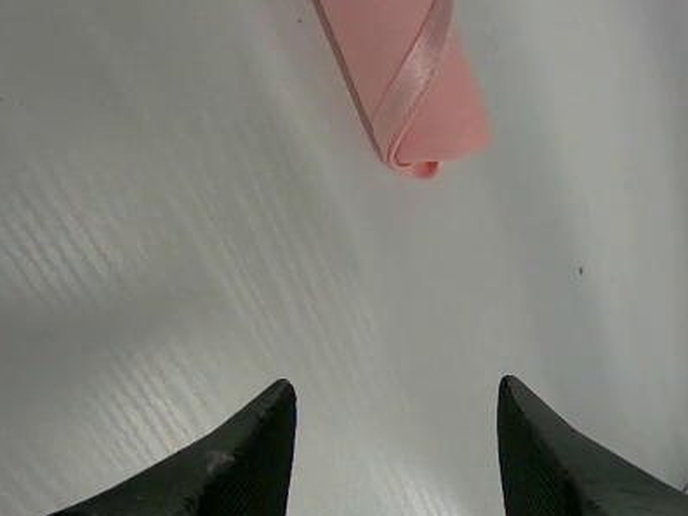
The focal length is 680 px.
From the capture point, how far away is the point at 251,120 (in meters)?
0.203

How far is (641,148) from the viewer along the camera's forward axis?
0.332 m

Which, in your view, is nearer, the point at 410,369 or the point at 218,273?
the point at 218,273

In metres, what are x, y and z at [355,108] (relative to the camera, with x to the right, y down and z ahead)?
(0.004, -0.048, 0.225)

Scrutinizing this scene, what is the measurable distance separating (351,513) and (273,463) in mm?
124

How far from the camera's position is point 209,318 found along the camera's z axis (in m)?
0.198

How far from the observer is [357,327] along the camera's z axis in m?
0.230

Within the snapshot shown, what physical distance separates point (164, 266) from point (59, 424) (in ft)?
0.158

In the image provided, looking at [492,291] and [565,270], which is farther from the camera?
[565,270]

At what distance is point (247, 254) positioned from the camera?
20.4 centimetres

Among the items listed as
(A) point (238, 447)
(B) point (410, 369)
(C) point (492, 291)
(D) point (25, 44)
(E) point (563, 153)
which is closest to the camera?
(A) point (238, 447)

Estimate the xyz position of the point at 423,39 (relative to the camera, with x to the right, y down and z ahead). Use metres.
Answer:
(0.023, -0.063, 0.201)

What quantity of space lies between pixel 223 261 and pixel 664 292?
26.1 centimetres

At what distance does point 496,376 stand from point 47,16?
0.200m

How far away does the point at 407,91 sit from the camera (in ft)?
0.678

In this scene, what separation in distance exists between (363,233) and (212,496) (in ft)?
0.492

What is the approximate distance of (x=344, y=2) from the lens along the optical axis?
0.203 metres

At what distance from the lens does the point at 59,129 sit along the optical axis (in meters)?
0.172

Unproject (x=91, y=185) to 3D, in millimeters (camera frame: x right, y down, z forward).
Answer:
(-63, -18, 177)

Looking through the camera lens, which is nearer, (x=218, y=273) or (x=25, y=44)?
(x=25, y=44)

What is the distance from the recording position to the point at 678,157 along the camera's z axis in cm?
35.5

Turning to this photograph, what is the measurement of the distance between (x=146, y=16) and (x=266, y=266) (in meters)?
0.075

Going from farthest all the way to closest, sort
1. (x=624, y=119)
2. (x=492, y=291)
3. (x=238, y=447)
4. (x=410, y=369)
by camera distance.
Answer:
1. (x=624, y=119)
2. (x=492, y=291)
3. (x=410, y=369)
4. (x=238, y=447)
